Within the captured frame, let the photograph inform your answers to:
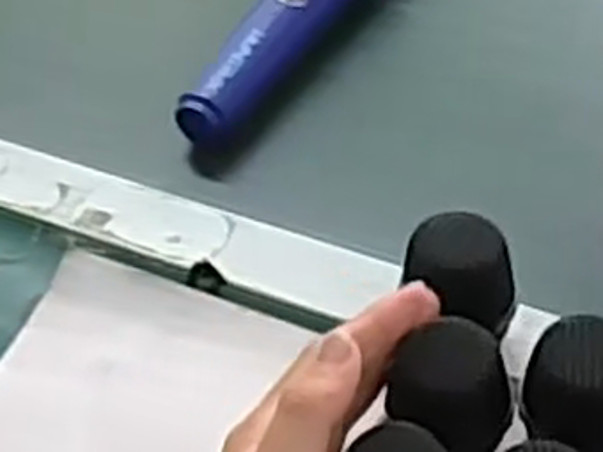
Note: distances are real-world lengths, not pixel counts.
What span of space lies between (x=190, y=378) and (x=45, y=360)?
63mm

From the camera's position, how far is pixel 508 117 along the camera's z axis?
0.706m

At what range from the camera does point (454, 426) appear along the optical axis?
475 mm

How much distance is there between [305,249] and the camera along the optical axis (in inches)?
22.63

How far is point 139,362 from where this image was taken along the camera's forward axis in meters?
0.544

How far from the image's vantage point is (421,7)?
0.714m

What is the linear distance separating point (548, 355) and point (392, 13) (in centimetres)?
29.3

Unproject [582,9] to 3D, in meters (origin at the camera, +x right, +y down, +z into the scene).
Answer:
(0.161, -0.124, 0.721)

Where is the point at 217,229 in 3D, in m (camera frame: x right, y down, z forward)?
(-0.039, 0.002, 0.598)

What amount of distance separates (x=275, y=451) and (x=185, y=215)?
0.236 meters

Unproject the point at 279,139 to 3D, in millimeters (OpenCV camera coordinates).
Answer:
(-12, -47, 687)

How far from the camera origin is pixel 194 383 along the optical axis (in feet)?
1.754

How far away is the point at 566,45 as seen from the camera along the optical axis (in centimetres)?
71.2

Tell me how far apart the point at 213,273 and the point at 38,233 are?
90 mm

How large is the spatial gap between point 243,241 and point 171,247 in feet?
0.111

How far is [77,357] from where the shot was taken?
1.796ft

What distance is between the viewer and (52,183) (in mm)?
627
